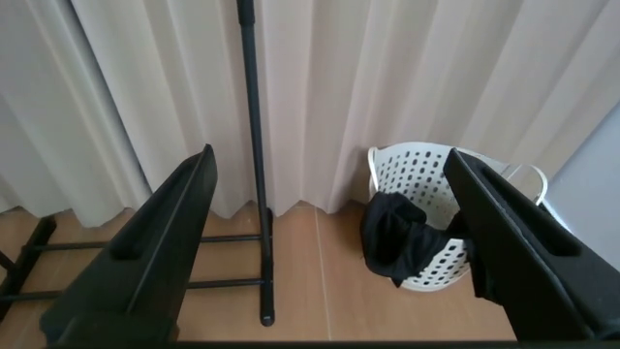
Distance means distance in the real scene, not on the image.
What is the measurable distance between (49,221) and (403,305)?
119.2cm

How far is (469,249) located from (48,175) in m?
1.22

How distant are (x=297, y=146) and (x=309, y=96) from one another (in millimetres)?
175

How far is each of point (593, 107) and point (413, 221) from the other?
665mm

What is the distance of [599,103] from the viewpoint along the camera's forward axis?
35.28 inches

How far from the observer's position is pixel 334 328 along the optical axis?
0.89 metres

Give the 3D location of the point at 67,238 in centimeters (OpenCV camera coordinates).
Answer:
(-80.5, 20.9, 103.9)

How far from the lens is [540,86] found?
0.84m

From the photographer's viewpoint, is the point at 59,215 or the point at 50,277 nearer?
the point at 50,277

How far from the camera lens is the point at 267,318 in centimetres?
86.9

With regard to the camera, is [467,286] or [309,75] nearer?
[309,75]

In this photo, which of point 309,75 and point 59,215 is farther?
point 59,215

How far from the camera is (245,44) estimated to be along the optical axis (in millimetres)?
525

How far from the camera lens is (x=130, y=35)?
0.69 m

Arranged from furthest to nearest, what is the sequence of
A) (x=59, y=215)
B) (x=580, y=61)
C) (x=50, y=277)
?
(x=59, y=215)
(x=50, y=277)
(x=580, y=61)

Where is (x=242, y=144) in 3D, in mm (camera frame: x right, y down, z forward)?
(-206, -95, 976)

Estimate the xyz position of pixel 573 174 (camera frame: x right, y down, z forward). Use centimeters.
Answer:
(86.4, -0.3, 103.6)

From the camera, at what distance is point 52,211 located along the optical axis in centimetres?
106.1

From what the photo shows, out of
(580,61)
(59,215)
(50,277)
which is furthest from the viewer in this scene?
(59,215)

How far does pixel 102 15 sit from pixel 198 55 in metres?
0.19

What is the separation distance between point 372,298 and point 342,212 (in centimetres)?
33.4

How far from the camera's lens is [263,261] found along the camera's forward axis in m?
1.00

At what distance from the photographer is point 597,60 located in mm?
801
